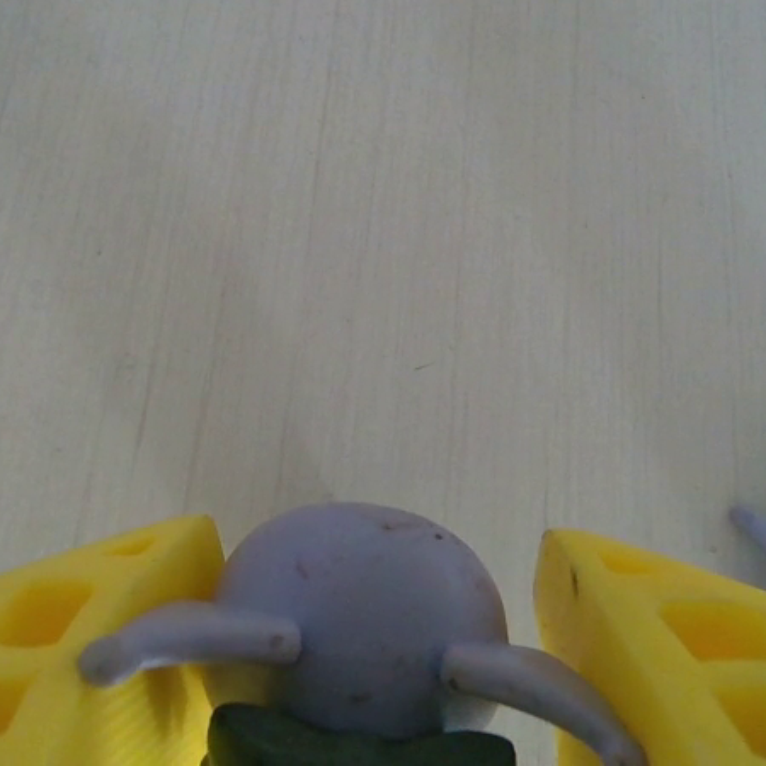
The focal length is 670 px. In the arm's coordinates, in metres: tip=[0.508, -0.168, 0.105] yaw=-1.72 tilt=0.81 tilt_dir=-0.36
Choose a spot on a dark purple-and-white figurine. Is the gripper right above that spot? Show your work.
Dark purple-and-white figurine: at (353, 620)
Where the gripper would land: (385, 562)
Error right in the image ≈ -0.008 m
Error up in the image ≈ -0.005 m
Image right, in the arm's axes = (cos(yaw), sin(yaw)) = (cos(-1.72), sin(-1.72)) = (-0.149, -0.989)
Image up, in the arm's axes = (-sin(yaw), cos(yaw)) = (0.989, -0.149)
Move = error right * image right + error up * image up = -0.008 * (-0.149, -0.989) + (-0.005) * (0.989, -0.149) = (-0.004, 0.009) m
Target = tip + move = (0.508, -0.168) + (-0.004, 0.009) = (0.504, -0.159) m
Distance to move = sqrt((-0.004)^2 + 0.009^2) = 0.010 m
Lined up (within 0.02 m)? 0.010 < 0.02, so yes
